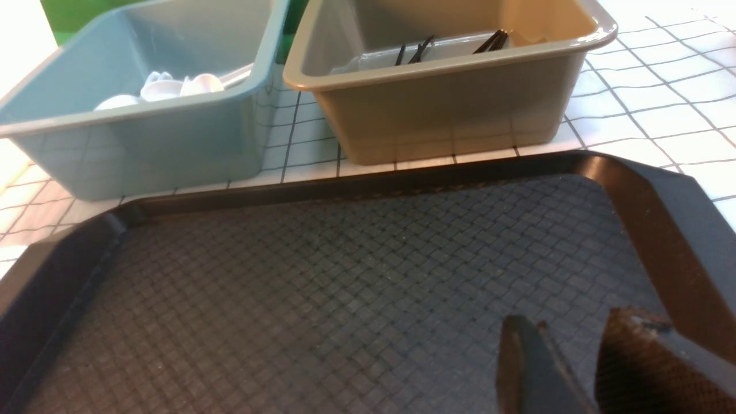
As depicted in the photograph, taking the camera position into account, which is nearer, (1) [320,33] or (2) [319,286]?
(2) [319,286]

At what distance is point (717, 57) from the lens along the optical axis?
48.1 cm

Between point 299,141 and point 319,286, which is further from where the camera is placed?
point 299,141

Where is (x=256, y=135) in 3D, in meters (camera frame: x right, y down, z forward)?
(-0.101, -0.067, 0.431)

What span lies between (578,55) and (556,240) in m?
0.13

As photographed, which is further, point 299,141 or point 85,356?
point 299,141

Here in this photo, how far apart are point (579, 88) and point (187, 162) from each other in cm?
35.1

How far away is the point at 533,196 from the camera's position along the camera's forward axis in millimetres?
364

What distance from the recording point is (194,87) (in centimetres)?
55.8

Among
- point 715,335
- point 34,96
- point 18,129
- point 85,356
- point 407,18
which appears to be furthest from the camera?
point 407,18

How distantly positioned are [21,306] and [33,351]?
0.097ft

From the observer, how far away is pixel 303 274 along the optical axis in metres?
0.34

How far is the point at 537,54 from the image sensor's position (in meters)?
0.34

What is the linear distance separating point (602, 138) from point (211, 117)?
30.0 centimetres

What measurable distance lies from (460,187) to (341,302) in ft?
0.43

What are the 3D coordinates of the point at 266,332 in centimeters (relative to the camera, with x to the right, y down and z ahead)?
(-6.6, 6.8, 30.8)

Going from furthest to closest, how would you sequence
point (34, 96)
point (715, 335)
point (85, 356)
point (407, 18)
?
point (407, 18)
point (34, 96)
point (85, 356)
point (715, 335)

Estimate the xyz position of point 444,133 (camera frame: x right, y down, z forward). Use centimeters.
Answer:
(5.2, -6.5, 40.6)

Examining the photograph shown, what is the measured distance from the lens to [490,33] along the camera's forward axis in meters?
0.61

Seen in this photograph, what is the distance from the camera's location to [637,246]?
12.14 inches

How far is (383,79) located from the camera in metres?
0.35

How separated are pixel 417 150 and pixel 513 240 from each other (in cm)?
12.6

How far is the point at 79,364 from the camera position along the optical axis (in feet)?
1.03
